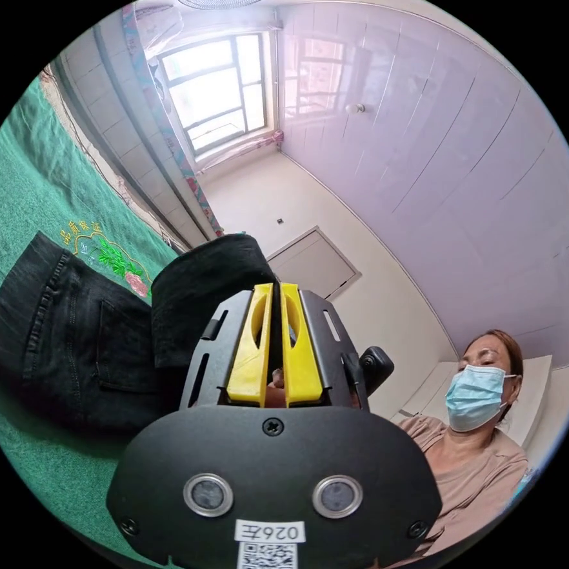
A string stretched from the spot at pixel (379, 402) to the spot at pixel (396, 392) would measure 36 cm.
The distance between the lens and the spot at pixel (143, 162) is 83 cm.
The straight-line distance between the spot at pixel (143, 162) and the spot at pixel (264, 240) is 223 cm.
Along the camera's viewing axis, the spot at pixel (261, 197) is 330 cm out.
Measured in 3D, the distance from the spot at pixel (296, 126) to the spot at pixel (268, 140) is 72 cm.
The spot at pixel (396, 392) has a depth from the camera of 233 cm.
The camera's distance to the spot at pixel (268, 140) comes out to 330 cm.
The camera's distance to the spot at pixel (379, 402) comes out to 228 cm.
